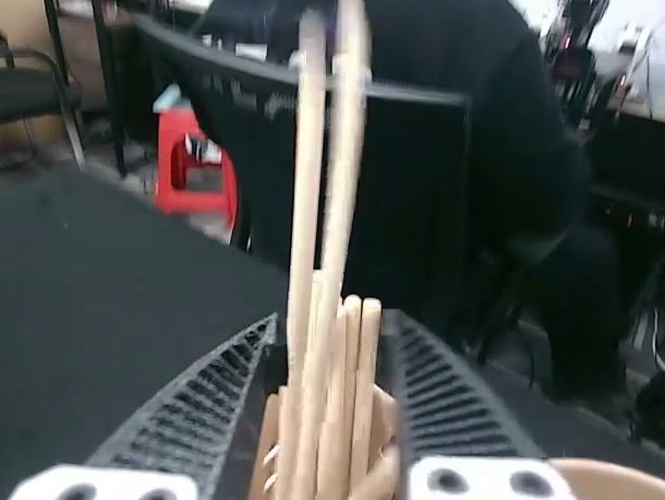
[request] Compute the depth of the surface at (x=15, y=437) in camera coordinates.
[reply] about 31.4cm
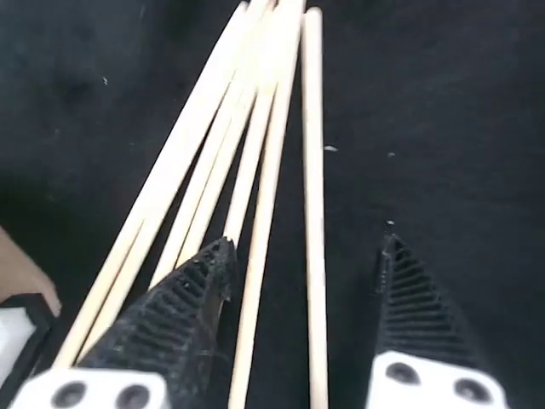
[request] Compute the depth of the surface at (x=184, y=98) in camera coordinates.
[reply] about 15.1cm
